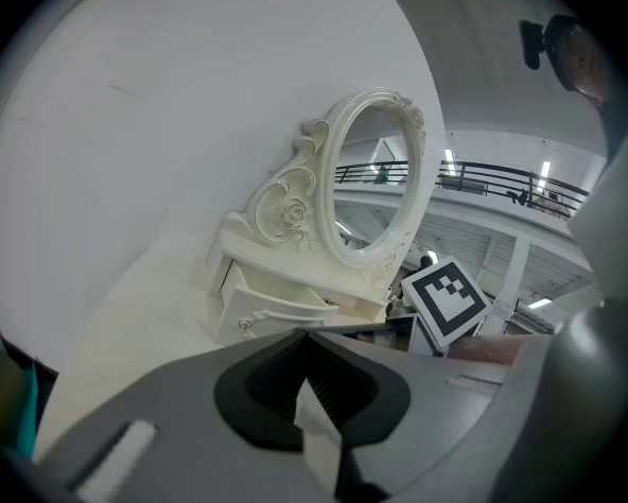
[request] Range to pixel (250, 171) (millimetres)? Leave out the unit.
[reply] 314
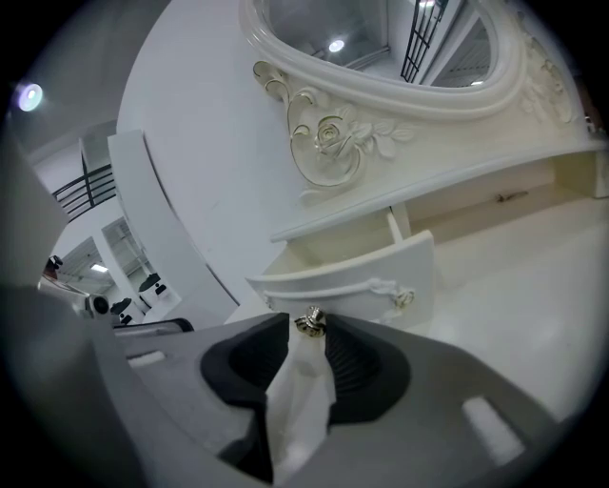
[request] Range to pixel (185, 165) (millimetres)? Leave out the unit.
[reply] 452
